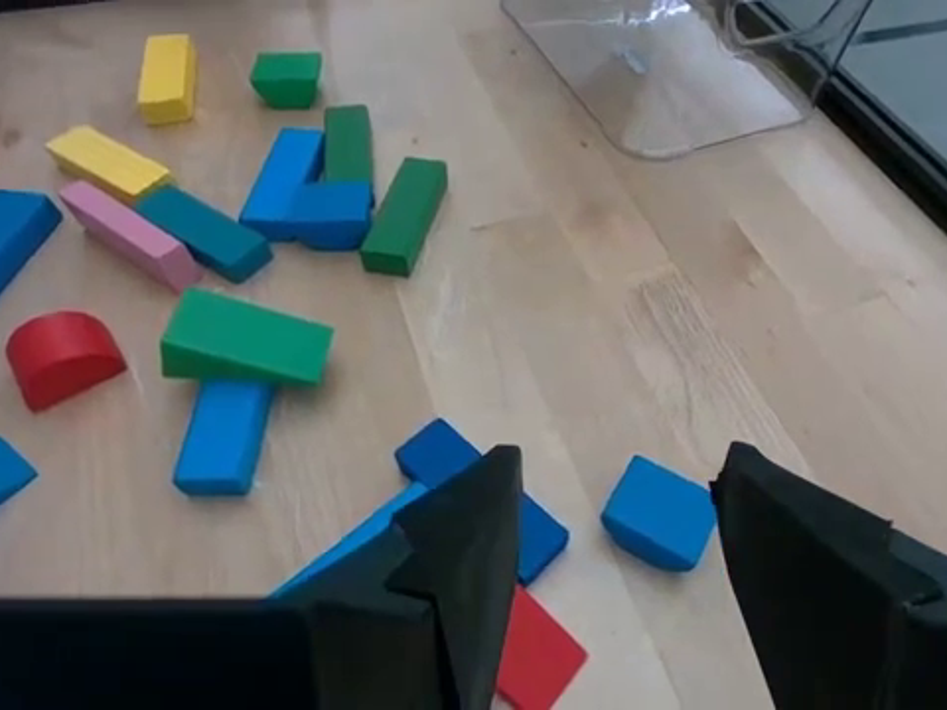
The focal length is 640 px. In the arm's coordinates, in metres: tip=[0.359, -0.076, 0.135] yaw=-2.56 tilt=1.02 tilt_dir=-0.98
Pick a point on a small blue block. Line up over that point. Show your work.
Small blue block: pixel (657, 513)
Going straight down, the gripper lands at: (595, 663)
Gap right in the picture ≈ 0.023 m
Gap up in the picture ≈ 0.047 m
Picture right, in the arm's axes = (cos(yaw), sin(yaw)) = (cos(-2.56), sin(-2.56)) = (-0.836, -0.549)
Picture up, in the arm's axes = (-sin(yaw), cos(yaw)) = (0.549, -0.836)
Move = gap right × picture right + gap up × picture up = 0.023 × (-0.836, -0.549) + 0.047 × (0.549, -0.836) = (0.007, -0.052) m
Goal = tip + move = (0.359, -0.076) + (0.007, -0.052) = (0.366, -0.128) m
Length of the move = √(0.007² + (-0.052)²) = 0.052 m
Lined up before moving (within 0.02 m)? 0.052 ≥ 0.02, so no
